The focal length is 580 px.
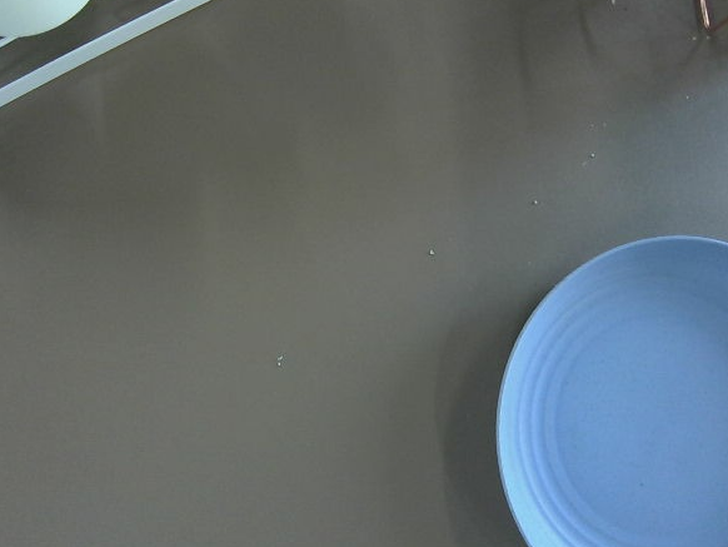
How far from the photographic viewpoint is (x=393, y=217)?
0.355 m

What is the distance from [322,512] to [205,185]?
0.202 metres

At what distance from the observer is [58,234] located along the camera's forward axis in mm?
334

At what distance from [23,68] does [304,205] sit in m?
0.184

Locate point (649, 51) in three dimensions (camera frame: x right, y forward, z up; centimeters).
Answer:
(18.7, 38.2, 14.5)

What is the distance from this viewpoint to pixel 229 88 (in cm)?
35.2

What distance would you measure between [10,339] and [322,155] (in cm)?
20.7

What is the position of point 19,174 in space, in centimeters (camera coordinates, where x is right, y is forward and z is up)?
(-20.0, 33.5, 5.7)

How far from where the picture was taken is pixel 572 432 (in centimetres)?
35.0

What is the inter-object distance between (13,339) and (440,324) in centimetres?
24.6

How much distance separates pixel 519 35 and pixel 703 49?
12.6 centimetres

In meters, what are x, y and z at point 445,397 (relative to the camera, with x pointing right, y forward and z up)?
(0.049, 0.349, -0.074)

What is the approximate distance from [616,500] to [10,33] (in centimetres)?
40.5

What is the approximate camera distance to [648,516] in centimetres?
35.0

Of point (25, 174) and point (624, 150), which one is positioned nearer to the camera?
point (25, 174)

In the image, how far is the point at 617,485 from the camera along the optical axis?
1.150 ft

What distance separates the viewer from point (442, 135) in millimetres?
362

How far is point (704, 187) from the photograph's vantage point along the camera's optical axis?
0.378 m

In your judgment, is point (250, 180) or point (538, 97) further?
point (538, 97)

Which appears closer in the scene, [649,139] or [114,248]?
[114,248]

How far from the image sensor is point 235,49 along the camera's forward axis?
0.354 meters
